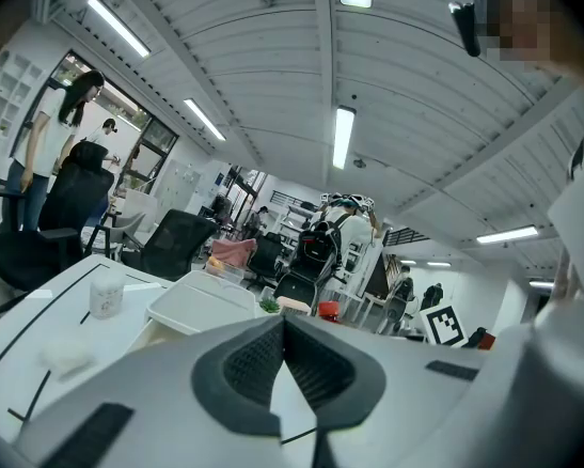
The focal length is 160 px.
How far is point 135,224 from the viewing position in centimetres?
96.1

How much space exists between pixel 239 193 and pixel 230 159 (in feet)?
3.291

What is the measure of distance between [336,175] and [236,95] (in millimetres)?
2527

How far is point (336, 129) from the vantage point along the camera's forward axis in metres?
1.723

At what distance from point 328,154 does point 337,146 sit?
58.5cm

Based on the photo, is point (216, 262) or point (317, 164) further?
point (317, 164)

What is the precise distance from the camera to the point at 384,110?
147.6 centimetres

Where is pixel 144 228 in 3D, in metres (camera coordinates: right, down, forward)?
(-1.764, -0.078, 1.504)

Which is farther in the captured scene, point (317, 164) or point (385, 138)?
point (317, 164)

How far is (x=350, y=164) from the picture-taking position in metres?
2.826

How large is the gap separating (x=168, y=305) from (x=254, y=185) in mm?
4402

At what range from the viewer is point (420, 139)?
5.178 ft

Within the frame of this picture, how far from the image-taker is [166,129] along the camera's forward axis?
2.971 meters

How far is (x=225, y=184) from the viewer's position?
453.7 cm

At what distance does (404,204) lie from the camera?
320.9cm

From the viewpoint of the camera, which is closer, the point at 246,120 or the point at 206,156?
the point at 246,120

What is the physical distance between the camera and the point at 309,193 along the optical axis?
166.70 inches

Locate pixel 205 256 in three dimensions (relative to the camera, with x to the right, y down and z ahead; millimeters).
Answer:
(-1735, 462, 2958)

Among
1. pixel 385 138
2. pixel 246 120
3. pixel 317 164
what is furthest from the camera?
pixel 317 164

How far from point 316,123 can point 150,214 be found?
263.4 cm

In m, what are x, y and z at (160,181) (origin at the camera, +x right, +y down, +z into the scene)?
(-3.081, -1.274, 3.033)

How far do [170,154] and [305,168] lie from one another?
3428mm

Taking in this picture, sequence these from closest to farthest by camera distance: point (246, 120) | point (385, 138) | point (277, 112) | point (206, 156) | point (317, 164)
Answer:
point (385, 138)
point (277, 112)
point (246, 120)
point (317, 164)
point (206, 156)
